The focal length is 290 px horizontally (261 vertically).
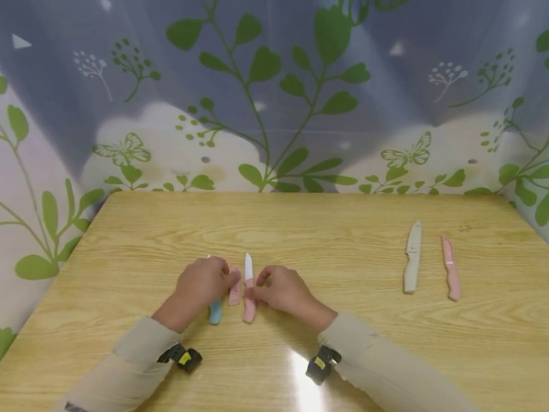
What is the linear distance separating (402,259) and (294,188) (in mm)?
308

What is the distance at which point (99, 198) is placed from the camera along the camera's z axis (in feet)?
2.274

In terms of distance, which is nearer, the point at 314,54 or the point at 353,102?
the point at 314,54

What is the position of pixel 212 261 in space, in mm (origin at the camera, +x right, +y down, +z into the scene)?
(-99, 99, 473)

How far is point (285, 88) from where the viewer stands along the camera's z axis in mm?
486

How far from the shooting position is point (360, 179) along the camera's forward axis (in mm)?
672

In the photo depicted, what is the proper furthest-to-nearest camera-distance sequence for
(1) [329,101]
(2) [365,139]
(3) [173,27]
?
(2) [365,139] → (1) [329,101] → (3) [173,27]

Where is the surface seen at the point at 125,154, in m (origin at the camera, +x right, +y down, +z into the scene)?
(-0.325, -0.125, 0.653)

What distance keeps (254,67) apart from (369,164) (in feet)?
1.096

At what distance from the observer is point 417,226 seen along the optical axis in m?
0.629

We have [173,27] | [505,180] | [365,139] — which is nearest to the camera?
[173,27]

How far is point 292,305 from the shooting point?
411 mm

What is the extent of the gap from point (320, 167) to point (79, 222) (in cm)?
52.0

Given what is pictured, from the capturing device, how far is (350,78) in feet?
1.548

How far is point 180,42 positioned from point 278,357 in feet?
1.791

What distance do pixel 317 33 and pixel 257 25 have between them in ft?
0.284

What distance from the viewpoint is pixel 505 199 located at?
2.335 ft

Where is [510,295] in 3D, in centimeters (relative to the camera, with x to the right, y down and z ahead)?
(43.5, 18.4, 50.5)

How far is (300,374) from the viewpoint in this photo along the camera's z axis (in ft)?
1.377

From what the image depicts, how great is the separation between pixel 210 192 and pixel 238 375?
44.3 centimetres

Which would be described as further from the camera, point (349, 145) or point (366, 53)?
point (349, 145)

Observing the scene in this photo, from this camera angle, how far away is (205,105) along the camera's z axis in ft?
1.706

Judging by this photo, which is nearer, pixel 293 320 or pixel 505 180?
pixel 293 320
